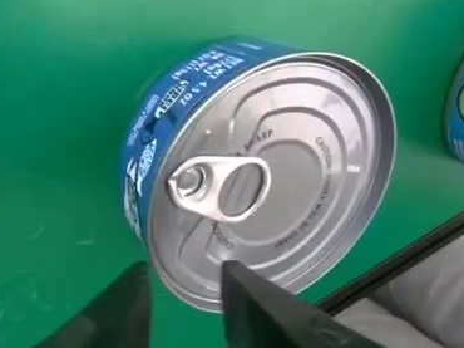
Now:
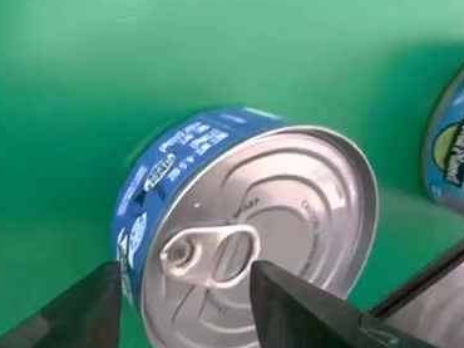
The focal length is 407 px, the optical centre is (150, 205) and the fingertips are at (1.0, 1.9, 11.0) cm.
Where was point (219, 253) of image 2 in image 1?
[228, 184]
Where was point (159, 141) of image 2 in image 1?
[172, 70]
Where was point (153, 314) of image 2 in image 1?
[160, 244]
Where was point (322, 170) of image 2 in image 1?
[340, 105]
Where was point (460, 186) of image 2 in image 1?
out of view
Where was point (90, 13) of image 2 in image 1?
out of view
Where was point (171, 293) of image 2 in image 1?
[178, 222]
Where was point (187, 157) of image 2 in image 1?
[200, 82]
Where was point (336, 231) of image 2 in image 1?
[350, 173]
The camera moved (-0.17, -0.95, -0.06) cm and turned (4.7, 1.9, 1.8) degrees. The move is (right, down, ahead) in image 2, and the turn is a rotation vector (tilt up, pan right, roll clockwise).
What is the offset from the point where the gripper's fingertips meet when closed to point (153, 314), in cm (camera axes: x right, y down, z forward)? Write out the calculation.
Same point in image 1: (160, 244)
Lens distortion: small
With the camera's turn undone = (160, 244) rotated by (-4.7, -1.9, -1.8) degrees = (148, 278)
Disparity in y = 278 − 314 = -36 px
Pixels from centre = 278 − 205 = 73 px
Depth = (focal length × move down − pixels from centre × move ahead) / disparity = (407 × (-0.95) − 73 × (-0.06)) / (-36) = (-386.65 − (-4.38)) / (-36) = -382.27 / (-36) = 10.6 cm
Right of the camera = (x − centre x) × depth / focal length = (153 − 150) × 10.6 / 407 = 0.1 cm
Down from the camera = (y − centre y) × depth / focal length = (314 − 205) × 10.6 / 407 = 2.8 cm
Offset = (right, down, depth) − fingertips = (0.1, 2.8, 10.6) − (1.0, 1.9, 11.0) = (-0.9, 0.9, -0.4) cm
If I closed now, would that point be between the fingertips? yes
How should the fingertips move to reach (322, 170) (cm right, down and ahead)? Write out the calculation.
Same point in image 1: (340, 105)
Lens distortion: small
With the camera's turn undone = (340, 105) rotated by (-4.7, -1.9, -1.8) degrees = (318, 135)
Disparity in y = 135 − 170 = -35 px
Pixels from centre = 135 − 205 = -70 px
Depth = (focal length × move down − pixels from centre × move ahead) / disparity = (407 × (-0.95) − (-70) × (-0.06)) / (-35) = (-386.65 − 4.2) / (-35) = -390.85 / (-35) = 11.2 cm
Right of the camera = (x − centre x) × depth / focal length = (322 − 150) × 11.2 / 407 = 4.7 cm
Down from the camera = (y − centre y) × depth / focal length = (170 − 205) × 11.2 / 407 = -1.0 cm
Offset = (right, down, depth) − fingertips = (4.7, -1.0, 11.2) − (1.0, 1.9, 11.0) = (3.7, -2.9, 0.2) cm
If I closed now, would that point be between the fingertips? no
